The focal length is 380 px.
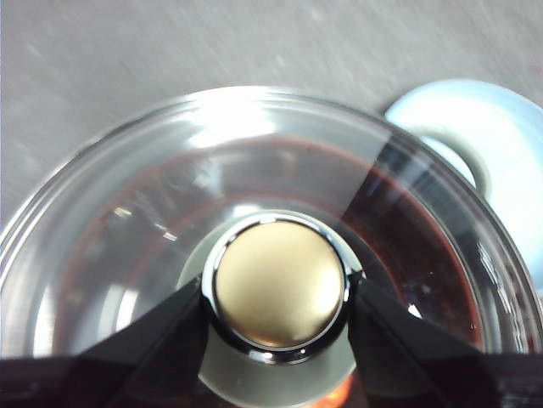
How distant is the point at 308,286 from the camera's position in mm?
104

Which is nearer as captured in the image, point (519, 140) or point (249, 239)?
point (249, 239)

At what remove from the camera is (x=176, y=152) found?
0.666 feet

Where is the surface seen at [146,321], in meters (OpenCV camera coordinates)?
(-0.032, 0.028, 0.094)

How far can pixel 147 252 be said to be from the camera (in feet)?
0.669

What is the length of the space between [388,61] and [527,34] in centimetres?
17.7

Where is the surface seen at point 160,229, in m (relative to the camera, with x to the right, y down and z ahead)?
(-0.062, 0.013, 0.205)

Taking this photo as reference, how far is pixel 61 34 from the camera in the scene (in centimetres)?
40.1

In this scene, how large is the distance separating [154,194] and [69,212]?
40 mm

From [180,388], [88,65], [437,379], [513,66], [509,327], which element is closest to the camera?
[437,379]

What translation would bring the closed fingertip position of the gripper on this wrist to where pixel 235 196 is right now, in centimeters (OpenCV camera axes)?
(-2.3, -3.1, 7.8)

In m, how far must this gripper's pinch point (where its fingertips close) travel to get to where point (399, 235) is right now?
0.098

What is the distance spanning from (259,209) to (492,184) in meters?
0.271

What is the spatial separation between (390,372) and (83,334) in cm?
15.8

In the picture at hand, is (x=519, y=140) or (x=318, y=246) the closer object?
(x=318, y=246)

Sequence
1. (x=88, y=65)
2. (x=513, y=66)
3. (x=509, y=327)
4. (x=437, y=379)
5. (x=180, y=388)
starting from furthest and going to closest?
(x=513, y=66) → (x=88, y=65) → (x=509, y=327) → (x=180, y=388) → (x=437, y=379)

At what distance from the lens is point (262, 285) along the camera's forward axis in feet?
0.343

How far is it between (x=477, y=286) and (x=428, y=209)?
43 millimetres

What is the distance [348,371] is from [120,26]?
16.57 inches

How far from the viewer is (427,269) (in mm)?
199

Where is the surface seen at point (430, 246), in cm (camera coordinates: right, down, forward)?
(7.8, 2.2, 19.9)

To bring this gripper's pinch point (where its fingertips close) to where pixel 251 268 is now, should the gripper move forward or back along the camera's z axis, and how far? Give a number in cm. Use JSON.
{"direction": "back", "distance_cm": 2.6}

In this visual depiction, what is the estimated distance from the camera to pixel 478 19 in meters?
0.450

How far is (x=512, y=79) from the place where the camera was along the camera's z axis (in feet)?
1.378

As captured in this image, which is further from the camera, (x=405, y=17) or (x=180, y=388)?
(x=405, y=17)

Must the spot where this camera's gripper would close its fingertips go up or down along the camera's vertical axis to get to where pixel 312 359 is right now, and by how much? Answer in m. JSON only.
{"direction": "down", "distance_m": 0.019}

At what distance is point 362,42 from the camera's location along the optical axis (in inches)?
16.76
